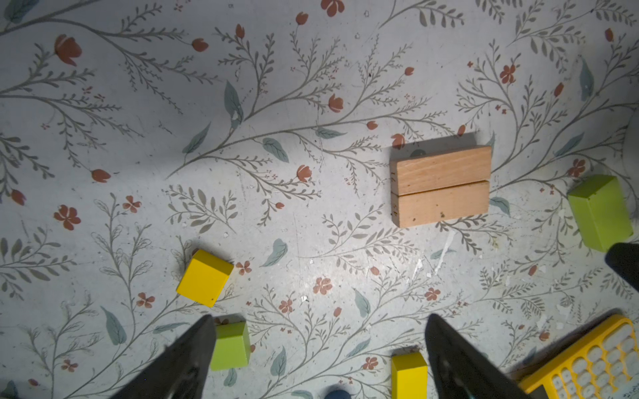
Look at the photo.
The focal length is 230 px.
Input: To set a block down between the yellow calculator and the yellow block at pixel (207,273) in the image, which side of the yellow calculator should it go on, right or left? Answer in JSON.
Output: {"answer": "left"}
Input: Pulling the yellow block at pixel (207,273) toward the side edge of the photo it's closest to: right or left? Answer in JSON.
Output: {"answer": "left"}
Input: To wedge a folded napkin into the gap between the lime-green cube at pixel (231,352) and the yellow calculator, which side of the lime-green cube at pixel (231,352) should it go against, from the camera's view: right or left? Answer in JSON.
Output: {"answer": "right"}
